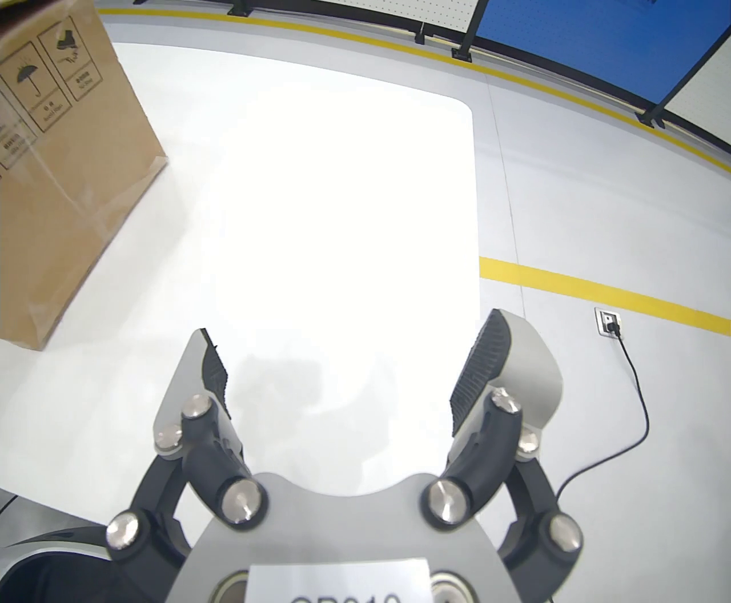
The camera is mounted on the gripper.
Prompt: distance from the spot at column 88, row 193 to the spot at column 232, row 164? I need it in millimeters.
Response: 143 millimeters

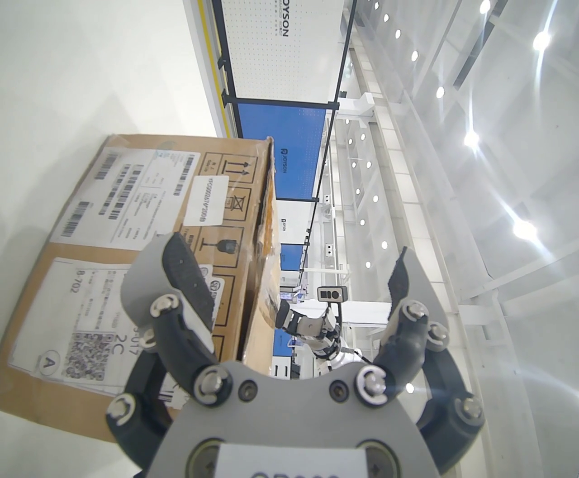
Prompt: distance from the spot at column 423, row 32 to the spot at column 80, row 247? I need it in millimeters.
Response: 8059 millimeters

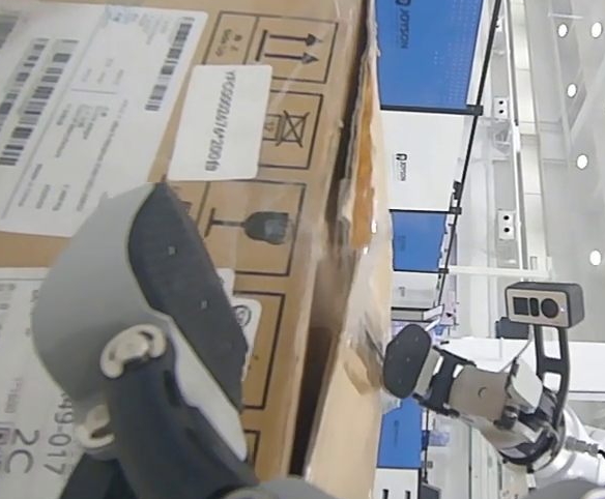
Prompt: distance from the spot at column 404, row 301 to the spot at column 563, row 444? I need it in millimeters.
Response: 5239 millimeters

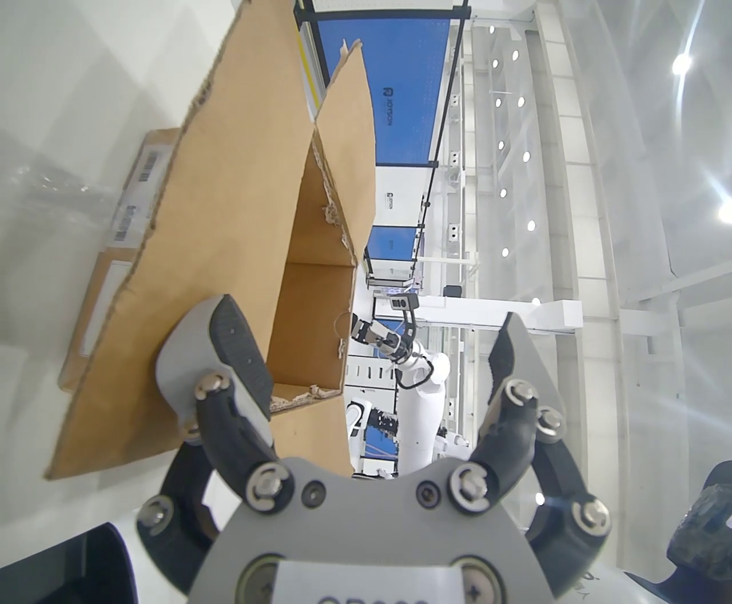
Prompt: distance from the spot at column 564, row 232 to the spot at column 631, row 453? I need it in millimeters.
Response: 3831 millimeters

